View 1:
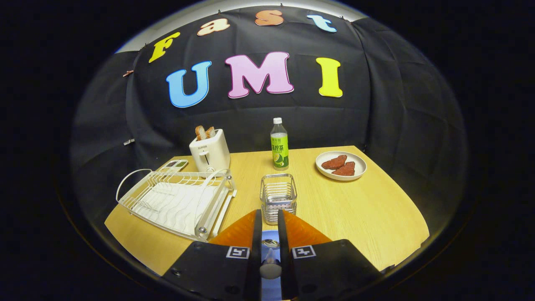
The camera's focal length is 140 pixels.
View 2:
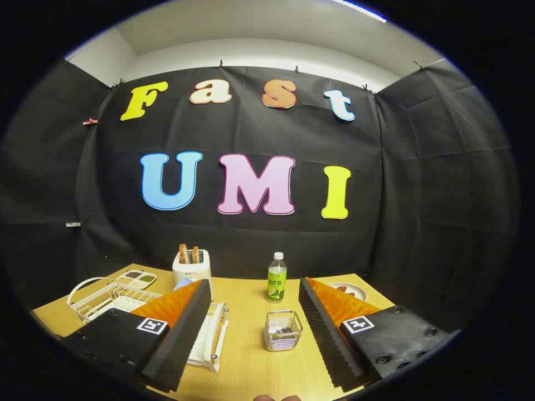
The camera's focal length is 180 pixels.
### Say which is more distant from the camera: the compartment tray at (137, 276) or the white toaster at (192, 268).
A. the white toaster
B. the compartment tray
B

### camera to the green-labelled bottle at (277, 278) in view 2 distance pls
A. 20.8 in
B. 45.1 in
A

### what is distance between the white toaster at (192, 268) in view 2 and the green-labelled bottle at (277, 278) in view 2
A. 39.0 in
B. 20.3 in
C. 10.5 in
C

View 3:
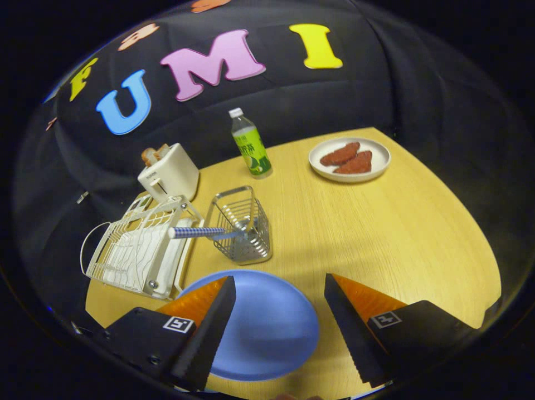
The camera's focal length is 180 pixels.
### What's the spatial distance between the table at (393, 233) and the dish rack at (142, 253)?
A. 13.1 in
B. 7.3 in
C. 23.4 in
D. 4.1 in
C

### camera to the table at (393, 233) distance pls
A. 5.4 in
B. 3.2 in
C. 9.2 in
C

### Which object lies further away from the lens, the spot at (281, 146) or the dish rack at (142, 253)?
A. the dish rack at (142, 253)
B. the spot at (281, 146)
B

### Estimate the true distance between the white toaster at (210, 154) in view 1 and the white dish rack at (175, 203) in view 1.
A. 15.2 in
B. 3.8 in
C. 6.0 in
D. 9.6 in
D

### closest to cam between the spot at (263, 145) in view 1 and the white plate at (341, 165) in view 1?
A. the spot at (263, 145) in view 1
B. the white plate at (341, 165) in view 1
B

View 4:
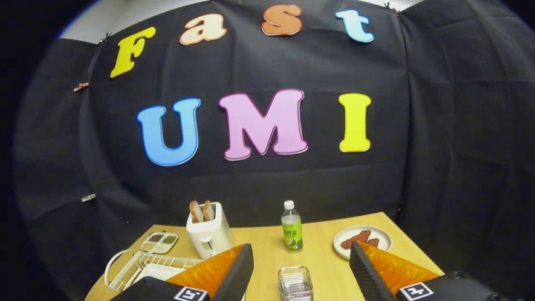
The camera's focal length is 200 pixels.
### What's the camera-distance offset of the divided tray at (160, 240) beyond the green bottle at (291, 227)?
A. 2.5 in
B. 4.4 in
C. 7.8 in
B

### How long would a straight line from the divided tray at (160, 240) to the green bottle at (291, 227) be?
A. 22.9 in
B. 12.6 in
A

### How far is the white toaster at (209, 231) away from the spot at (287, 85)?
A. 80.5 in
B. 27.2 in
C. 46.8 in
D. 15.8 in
B

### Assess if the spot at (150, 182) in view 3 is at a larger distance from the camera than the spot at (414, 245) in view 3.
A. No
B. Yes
B

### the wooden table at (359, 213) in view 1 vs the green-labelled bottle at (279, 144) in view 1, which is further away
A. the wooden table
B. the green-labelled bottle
B

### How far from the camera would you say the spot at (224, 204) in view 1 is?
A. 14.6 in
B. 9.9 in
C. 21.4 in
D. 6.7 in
A

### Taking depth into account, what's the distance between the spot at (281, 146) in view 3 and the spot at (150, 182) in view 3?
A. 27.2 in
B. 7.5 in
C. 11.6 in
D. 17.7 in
D

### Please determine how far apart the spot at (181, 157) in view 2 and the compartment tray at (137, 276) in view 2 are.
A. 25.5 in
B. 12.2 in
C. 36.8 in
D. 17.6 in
A

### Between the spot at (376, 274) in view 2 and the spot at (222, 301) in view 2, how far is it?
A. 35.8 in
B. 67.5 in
A

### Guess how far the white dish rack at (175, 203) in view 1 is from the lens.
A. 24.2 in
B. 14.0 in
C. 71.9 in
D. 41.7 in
B

